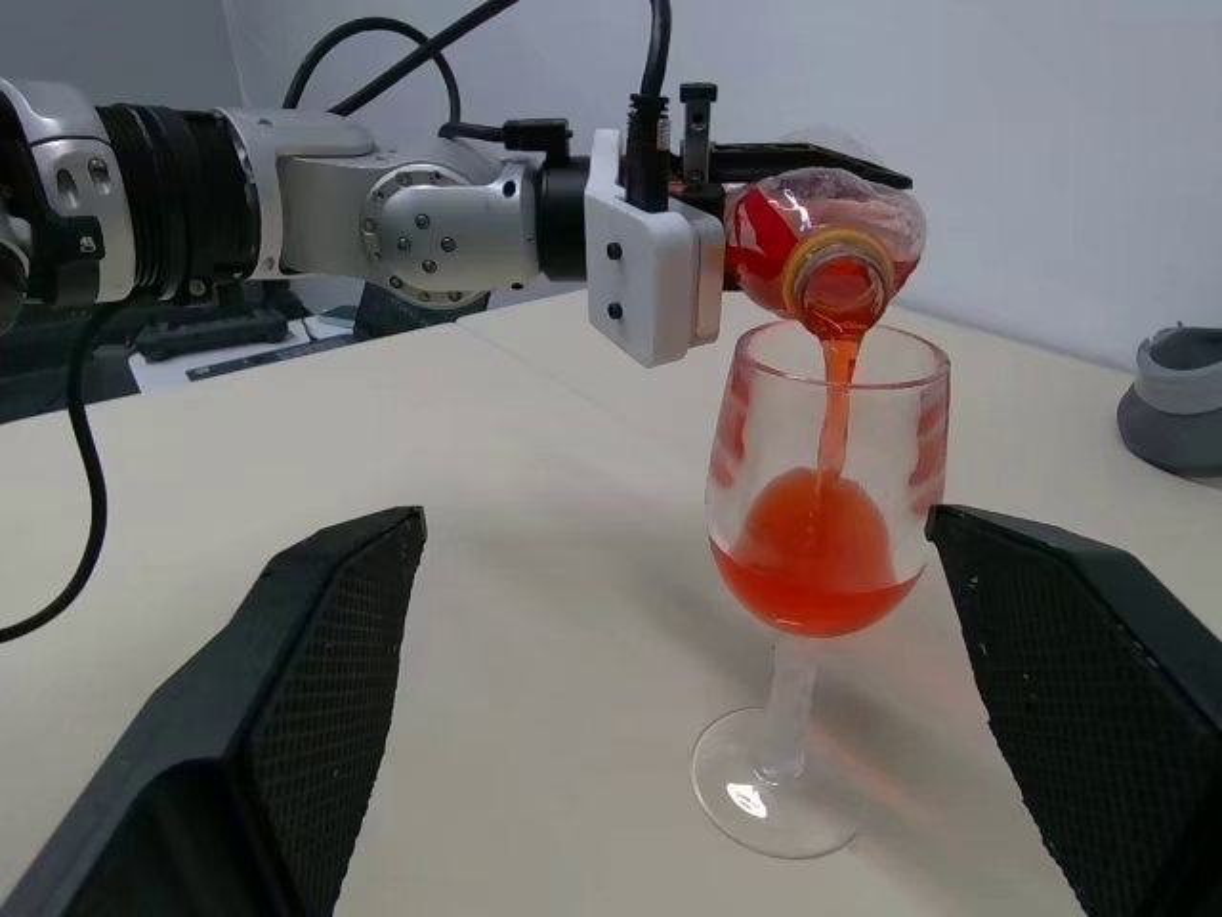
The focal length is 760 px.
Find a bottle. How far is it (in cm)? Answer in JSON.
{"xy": [825, 243], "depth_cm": 21.5}
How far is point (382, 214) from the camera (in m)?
0.276
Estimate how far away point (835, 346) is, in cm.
22.0
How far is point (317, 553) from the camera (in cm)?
7.8
